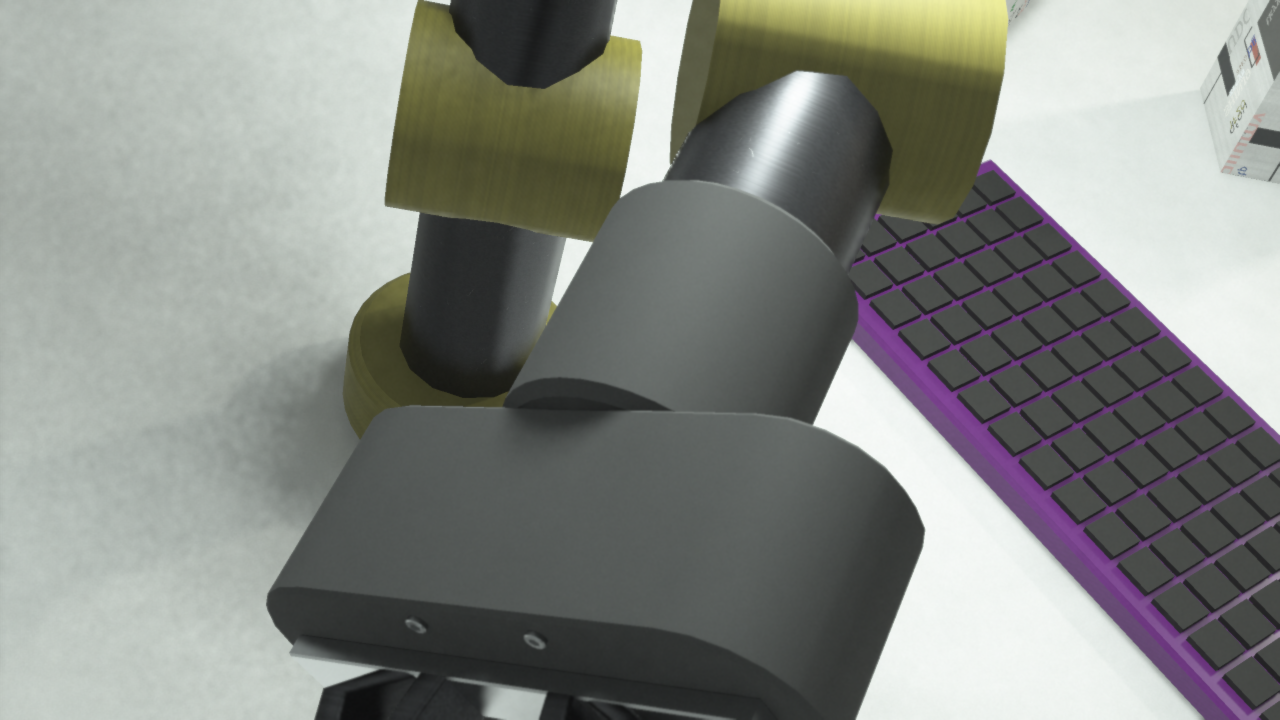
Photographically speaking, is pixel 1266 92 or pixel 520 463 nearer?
pixel 520 463

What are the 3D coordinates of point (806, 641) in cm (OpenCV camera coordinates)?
(3.2, 5.4, 35.0)

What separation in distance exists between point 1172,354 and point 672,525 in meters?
0.484

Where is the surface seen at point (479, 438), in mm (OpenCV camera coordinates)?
(-36, 18, 416)

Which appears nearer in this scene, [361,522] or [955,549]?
[361,522]

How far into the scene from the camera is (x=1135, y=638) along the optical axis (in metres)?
0.703

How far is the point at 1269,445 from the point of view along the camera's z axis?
2.521ft

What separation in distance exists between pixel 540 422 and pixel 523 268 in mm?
225

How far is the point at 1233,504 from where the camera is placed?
2.434ft

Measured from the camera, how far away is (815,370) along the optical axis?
0.426 meters

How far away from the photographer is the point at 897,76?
46.1cm

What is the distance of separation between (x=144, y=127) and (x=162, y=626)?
251mm

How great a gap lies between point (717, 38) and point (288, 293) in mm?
330

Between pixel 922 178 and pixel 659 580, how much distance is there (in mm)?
163

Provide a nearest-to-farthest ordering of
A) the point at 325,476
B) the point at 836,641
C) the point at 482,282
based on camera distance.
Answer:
the point at 836,641 → the point at 482,282 → the point at 325,476

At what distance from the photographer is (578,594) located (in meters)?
0.366

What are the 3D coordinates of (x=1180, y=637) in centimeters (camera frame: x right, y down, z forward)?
(20.5, 10.5, 69.5)

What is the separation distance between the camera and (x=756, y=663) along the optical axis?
34.3cm

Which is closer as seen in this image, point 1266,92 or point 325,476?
point 325,476

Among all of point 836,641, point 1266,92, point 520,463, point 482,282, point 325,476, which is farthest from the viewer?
point 1266,92

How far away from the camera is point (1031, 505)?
2.382ft

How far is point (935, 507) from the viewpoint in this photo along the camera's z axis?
0.732 meters

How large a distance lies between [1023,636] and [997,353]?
0.430ft
